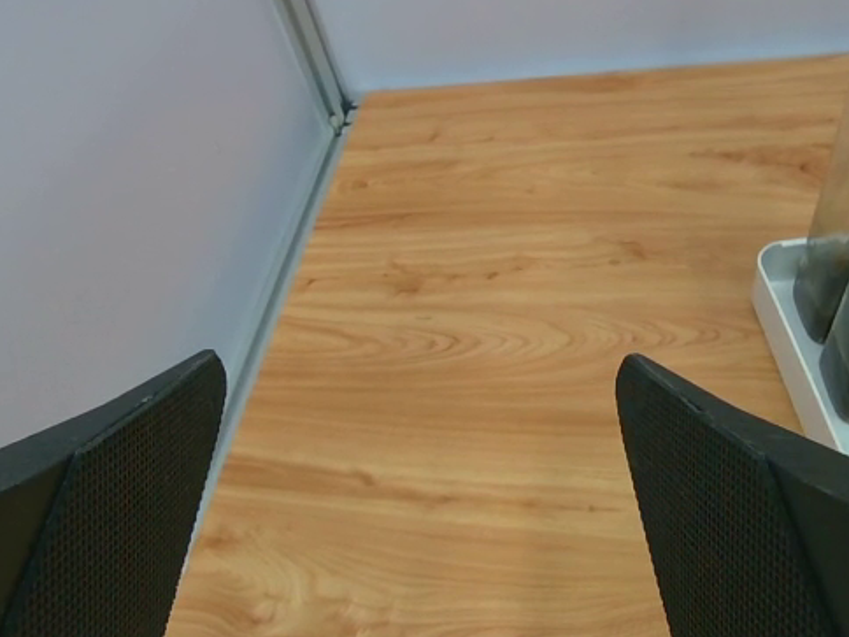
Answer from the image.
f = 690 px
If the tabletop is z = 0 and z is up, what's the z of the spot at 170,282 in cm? about 7.2cm
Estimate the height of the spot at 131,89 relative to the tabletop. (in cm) about 19.3cm
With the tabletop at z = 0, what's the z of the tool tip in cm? about 29.8cm
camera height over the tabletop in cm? about 42.0cm
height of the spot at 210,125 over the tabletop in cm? about 11.6cm
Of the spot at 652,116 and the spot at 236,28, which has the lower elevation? the spot at 652,116
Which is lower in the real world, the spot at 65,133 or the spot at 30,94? the spot at 65,133
